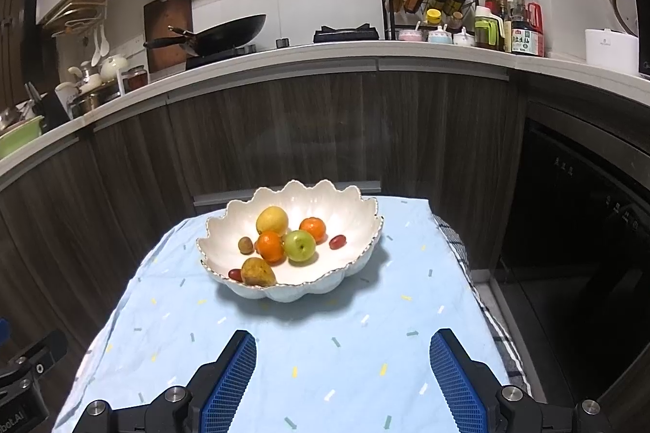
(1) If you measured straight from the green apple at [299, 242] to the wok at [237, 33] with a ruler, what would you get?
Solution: ~82.7 centimetres
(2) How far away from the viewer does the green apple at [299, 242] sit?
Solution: ~43.0 centimetres
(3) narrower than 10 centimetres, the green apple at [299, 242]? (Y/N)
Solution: Y
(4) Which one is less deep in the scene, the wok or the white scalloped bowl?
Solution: The white scalloped bowl
